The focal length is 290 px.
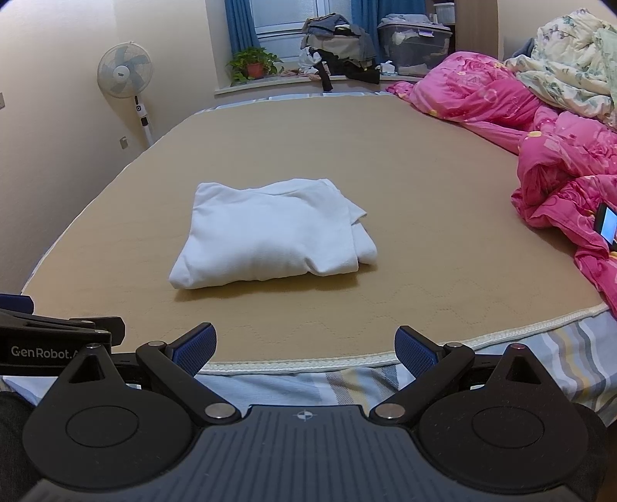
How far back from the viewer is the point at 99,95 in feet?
4.499

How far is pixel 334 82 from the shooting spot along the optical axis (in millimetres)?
1746

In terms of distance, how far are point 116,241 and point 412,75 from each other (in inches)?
85.42

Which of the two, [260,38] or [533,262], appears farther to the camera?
[260,38]

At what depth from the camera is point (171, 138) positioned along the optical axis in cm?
103.9

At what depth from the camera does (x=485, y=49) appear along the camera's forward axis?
4.491ft

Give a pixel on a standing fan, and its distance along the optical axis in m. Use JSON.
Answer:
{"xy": [125, 75], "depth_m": 1.324}

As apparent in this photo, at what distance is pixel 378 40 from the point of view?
1.849 m

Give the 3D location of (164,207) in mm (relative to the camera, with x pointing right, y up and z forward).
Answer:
(-307, 127, 571)

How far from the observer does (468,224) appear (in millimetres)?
439

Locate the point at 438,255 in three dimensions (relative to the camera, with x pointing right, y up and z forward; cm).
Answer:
(19.6, 1.5, 38.9)

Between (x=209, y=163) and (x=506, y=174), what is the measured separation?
2.630 ft

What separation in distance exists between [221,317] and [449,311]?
27.8 centimetres

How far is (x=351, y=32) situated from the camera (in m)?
1.678

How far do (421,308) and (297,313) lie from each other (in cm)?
14.9

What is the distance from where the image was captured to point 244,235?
1.251 ft

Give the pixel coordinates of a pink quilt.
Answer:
[559, 162]

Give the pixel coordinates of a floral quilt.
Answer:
(567, 69)

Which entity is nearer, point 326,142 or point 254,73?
point 326,142

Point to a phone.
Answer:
(607, 226)
